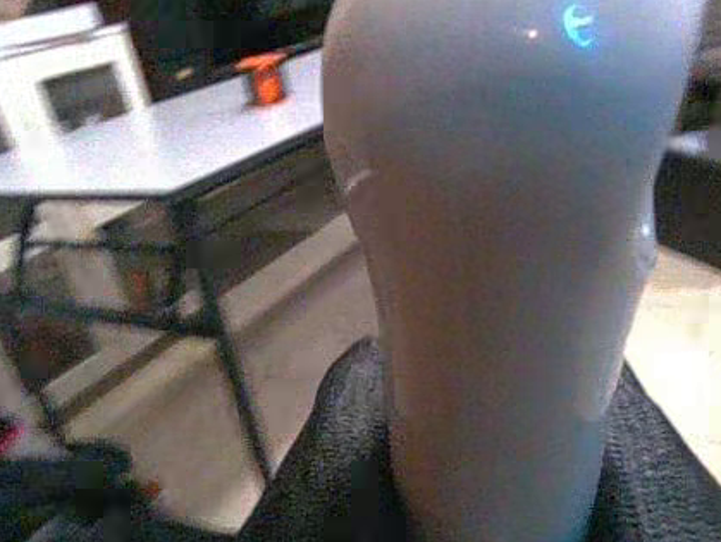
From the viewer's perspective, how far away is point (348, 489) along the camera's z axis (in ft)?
0.20

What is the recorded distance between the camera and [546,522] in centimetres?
5.8

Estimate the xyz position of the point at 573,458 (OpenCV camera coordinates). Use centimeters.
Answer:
(1.8, 1.6, 5.6)

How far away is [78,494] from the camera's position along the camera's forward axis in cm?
98.9

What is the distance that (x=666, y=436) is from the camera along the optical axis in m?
0.07

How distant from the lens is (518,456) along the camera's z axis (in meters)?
0.06

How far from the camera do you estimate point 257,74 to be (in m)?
1.26

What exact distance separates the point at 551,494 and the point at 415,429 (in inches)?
0.50

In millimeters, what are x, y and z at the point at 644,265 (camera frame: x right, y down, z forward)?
(25, 0, 60)

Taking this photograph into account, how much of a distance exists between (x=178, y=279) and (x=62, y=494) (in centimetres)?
33.8

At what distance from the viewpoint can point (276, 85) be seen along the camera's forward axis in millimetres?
1272

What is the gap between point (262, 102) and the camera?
128.0cm

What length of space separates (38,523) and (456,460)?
106.6 cm
